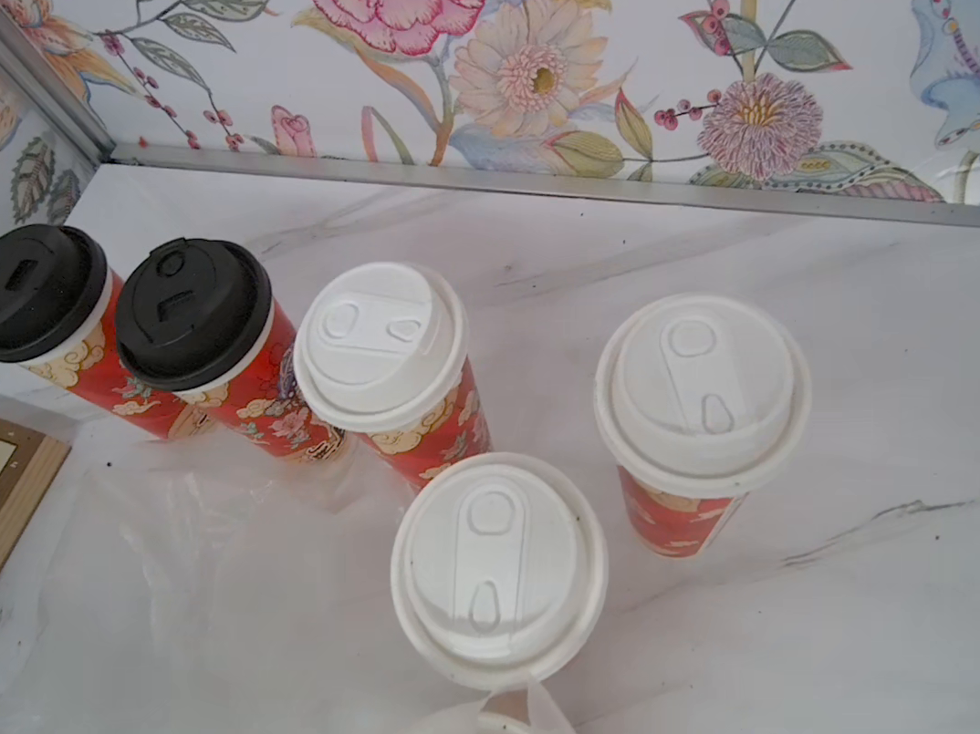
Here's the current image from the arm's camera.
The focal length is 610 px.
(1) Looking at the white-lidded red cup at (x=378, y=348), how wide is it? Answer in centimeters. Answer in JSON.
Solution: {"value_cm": 8}
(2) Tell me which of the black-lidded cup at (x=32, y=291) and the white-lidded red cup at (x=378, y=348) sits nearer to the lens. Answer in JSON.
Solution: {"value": "white-lidded red cup"}
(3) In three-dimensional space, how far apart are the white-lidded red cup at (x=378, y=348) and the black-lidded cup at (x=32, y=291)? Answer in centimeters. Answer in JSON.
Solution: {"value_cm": 22}
